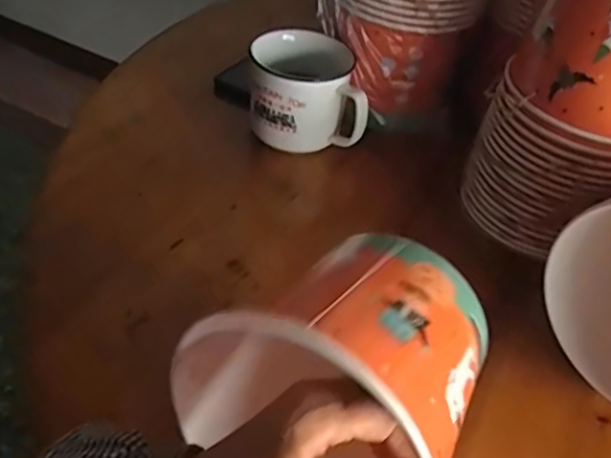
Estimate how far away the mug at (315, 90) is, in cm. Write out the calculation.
Opposite edges: (304, 29), (304, 153)
Real size ≈ 13.2 cm
Apparent size = 153 − 29 = 124 px
Focal length ≈ 600 px
Depth = focal length × real size ÷ apparent size = 600 × 13.2 ÷ 124 = 63.9 cm
